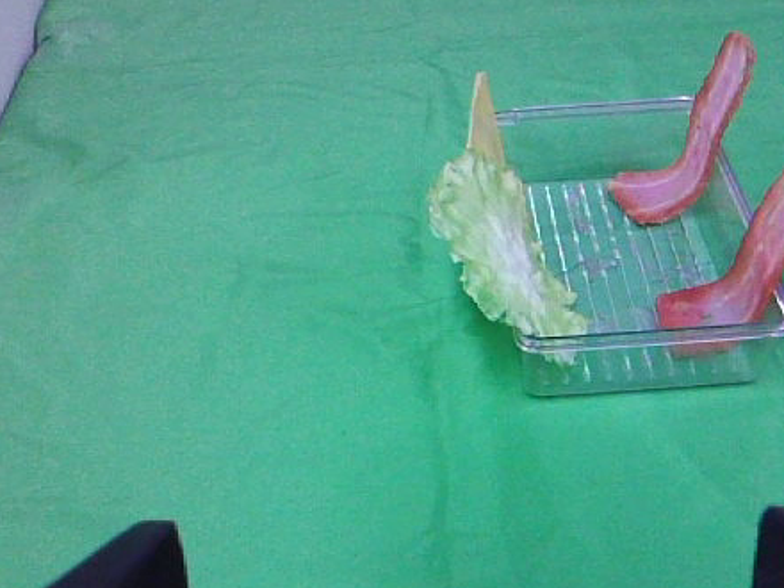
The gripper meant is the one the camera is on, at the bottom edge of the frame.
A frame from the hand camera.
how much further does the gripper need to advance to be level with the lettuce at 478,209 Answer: 33.0 centimeters
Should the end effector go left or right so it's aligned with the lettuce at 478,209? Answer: Right
